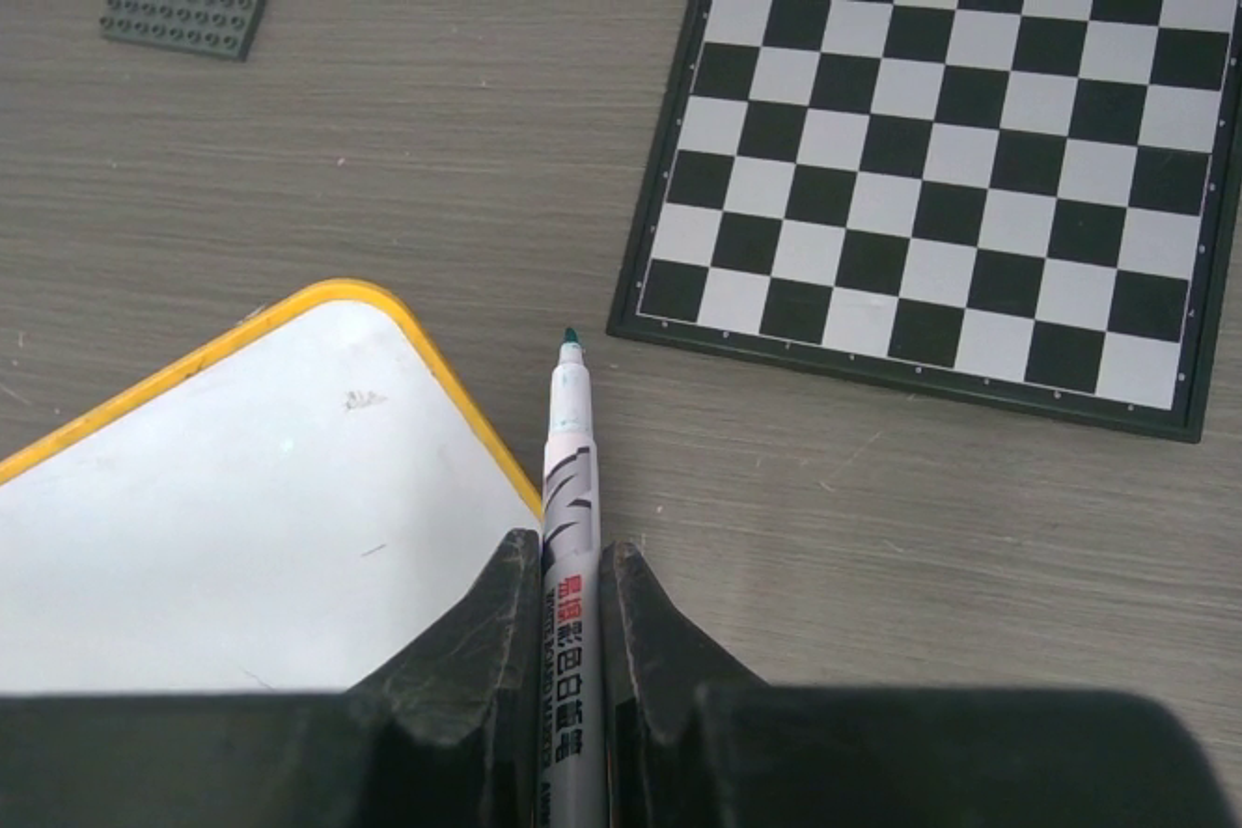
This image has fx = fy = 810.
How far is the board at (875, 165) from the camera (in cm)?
44.1
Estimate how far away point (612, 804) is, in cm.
10.1
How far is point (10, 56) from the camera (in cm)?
63.1
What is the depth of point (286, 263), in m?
0.549
